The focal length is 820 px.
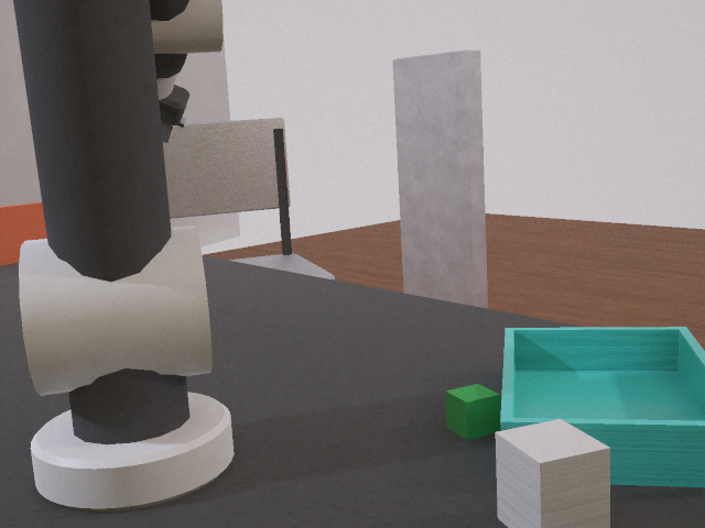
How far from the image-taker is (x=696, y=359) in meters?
0.636

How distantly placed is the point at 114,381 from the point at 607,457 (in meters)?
0.308

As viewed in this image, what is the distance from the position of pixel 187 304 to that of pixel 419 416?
225 millimetres

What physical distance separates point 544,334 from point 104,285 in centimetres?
39.5

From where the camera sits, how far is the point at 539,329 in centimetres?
73.1

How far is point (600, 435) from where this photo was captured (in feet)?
1.684

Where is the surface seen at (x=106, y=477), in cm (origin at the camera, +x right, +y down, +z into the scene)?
(-15.5, 13.5, 51.4)

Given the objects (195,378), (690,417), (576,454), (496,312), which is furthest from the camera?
(496,312)

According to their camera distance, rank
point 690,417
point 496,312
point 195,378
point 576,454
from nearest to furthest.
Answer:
1. point 576,454
2. point 690,417
3. point 195,378
4. point 496,312

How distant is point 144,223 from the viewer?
0.520m

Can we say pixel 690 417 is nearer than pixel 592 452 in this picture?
No

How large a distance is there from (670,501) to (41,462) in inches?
15.60

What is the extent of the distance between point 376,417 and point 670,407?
22.8 cm

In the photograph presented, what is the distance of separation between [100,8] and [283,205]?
1.855m

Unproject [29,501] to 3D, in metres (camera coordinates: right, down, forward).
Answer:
(-0.215, 0.158, 0.544)

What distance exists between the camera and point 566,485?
438 mm

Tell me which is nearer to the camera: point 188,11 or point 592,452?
point 592,452

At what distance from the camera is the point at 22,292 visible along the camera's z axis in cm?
50.4

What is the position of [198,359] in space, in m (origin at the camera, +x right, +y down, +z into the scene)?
(-0.102, 0.063, 0.543)

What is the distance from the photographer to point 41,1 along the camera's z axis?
46.8 cm

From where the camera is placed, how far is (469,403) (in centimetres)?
59.6

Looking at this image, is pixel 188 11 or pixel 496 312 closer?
pixel 188 11

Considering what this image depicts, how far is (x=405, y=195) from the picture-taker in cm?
260.1
